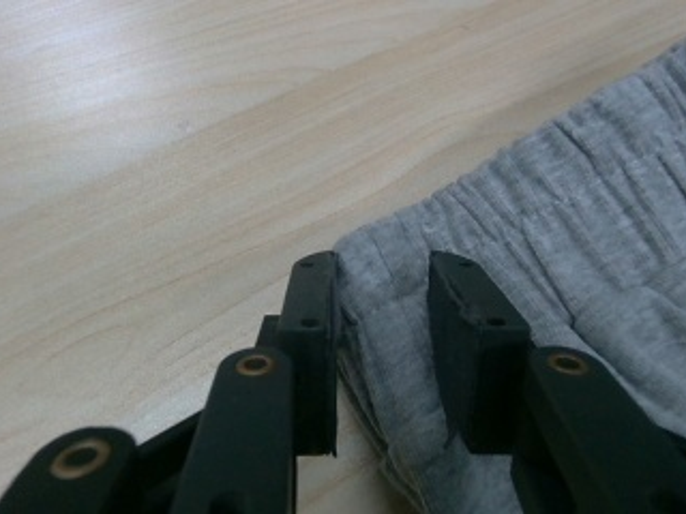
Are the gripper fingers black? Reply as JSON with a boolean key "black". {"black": true}
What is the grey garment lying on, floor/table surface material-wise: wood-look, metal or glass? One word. wood-look
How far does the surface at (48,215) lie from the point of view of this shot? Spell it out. Fourteen centimetres
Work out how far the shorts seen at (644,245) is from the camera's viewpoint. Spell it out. Thirteen centimetres
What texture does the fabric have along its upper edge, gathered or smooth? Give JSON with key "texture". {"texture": "gathered"}
